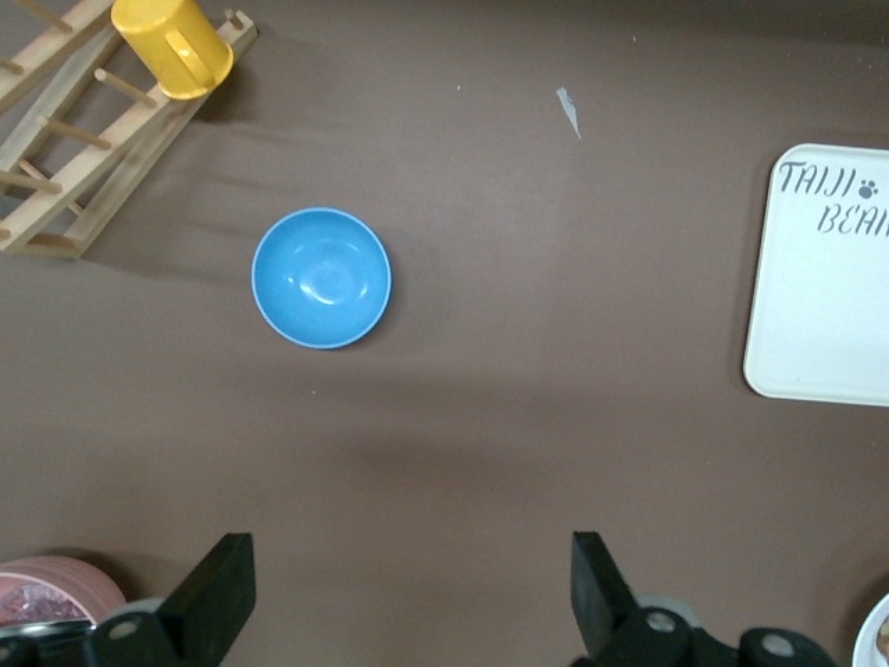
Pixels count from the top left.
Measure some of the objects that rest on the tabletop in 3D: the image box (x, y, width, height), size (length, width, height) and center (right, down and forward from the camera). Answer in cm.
blue bowl: [251, 208, 141, 141]; [13.5, 13.3, 4.2]; [-12.1, -5.5, 55.1] cm

